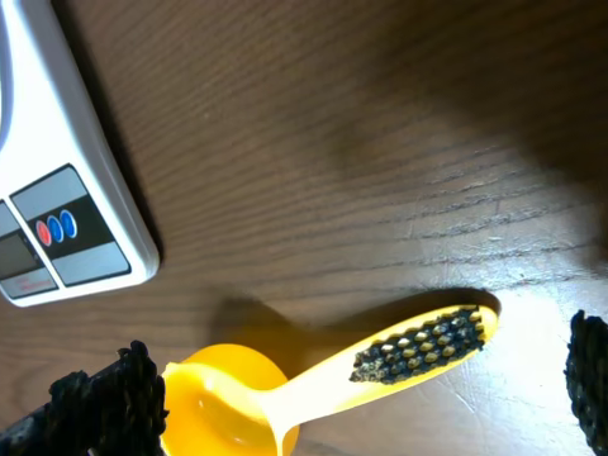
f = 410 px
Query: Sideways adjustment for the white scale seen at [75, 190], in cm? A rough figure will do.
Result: 12 cm left
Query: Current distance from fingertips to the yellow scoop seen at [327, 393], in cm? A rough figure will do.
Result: 6 cm
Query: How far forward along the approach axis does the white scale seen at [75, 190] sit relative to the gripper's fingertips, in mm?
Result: 101 mm
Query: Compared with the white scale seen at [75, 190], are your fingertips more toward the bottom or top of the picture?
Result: bottom
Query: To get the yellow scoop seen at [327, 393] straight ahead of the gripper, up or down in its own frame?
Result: down
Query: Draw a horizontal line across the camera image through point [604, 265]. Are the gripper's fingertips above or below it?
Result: below
